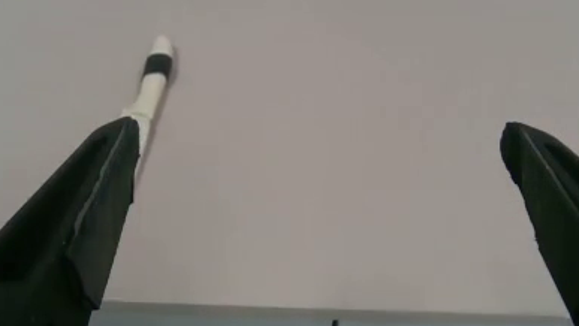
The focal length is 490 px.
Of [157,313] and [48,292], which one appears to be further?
[157,313]

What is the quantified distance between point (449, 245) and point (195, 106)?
234 mm

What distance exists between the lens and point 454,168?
37.8cm

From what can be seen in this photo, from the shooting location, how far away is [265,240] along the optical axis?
0.347 m

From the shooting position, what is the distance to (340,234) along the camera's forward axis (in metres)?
0.348

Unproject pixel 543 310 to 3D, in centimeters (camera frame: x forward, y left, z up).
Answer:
(31.4, -16.2, -9.4)

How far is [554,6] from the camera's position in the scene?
0.496 m

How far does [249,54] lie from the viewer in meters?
0.462

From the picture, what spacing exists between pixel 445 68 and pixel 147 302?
0.319 m

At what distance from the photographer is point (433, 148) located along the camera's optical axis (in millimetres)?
390

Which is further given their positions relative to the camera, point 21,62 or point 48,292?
point 21,62

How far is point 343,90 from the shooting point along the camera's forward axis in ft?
1.412

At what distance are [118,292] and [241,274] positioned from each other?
0.269 ft

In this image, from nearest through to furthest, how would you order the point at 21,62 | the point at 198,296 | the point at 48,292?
the point at 48,292 < the point at 198,296 < the point at 21,62

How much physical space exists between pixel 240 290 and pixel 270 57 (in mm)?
227

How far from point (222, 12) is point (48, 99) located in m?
0.189

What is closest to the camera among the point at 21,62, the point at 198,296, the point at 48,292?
the point at 48,292

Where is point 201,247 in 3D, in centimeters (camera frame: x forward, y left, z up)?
(34.4, 6.2, -5.9)

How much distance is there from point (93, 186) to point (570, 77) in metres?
0.453

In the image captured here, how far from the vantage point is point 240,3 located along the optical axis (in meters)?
0.510

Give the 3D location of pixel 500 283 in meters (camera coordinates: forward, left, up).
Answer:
(0.324, -0.138, -0.079)

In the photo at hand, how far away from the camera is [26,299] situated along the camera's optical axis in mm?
71

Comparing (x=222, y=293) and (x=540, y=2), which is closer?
(x=222, y=293)
